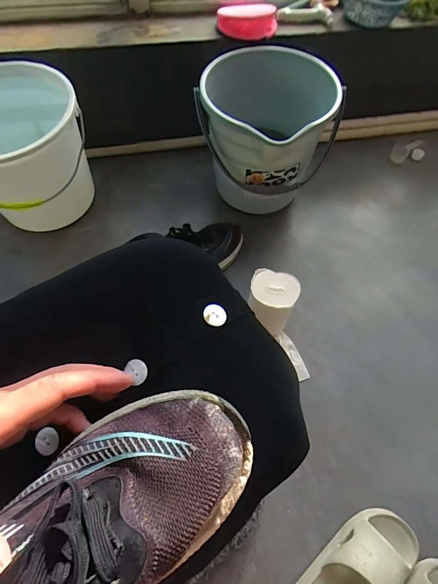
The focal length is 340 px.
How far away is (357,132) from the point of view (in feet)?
3.422

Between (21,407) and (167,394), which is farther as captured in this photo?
(167,394)

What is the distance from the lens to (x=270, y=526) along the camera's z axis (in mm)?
588

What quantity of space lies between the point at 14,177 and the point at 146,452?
25.14 inches

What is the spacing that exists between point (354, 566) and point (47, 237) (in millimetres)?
885

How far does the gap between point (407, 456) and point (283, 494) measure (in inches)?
9.60

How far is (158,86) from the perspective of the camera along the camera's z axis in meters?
0.863

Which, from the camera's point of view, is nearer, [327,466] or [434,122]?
[327,466]

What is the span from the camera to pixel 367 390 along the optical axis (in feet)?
2.272

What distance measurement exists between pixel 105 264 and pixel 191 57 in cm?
71.6

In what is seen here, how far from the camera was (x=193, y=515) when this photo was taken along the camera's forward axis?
0.175 metres

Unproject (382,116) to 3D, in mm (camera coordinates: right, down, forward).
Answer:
(520, -559, 1087)

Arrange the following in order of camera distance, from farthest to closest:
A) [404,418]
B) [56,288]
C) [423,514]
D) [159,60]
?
[159,60] > [404,418] > [423,514] > [56,288]

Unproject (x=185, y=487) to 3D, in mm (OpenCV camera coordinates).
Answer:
(-18, 105, 182)

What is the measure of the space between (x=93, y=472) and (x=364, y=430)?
23.81 inches

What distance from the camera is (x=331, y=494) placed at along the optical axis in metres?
0.611

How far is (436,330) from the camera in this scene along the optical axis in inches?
28.99

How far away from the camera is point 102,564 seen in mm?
166

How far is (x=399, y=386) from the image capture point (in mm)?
694

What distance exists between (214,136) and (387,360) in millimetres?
604

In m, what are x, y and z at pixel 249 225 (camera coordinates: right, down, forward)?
(0.080, -0.173, 0.884)

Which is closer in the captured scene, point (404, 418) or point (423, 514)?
point (423, 514)

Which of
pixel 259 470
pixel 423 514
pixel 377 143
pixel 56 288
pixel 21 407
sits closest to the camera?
pixel 21 407
